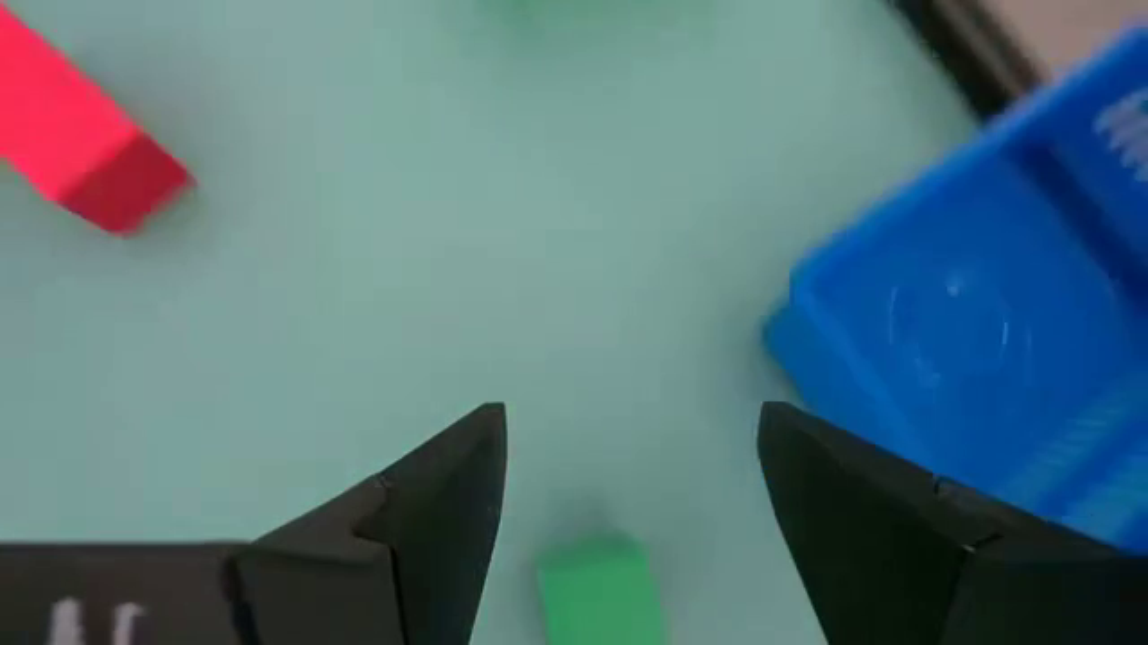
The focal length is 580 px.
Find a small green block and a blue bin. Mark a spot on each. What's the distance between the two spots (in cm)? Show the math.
Small green block: pixel (596, 588), depth: about 13.9 cm
Blue bin: pixel (1005, 341), depth: about 19.6 cm
Offset across the image: about 15.2 cm
Depth offset = 19.6 - 13.9 = 5.7 cm
Straight-line distance = sqrt(offset across the image^2 + depth offset^2) = sqrt(15.2^2 + 5.7^2) = 16.2 cm
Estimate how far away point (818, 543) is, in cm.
8.5
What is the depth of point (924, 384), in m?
0.189
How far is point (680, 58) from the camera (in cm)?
20.0
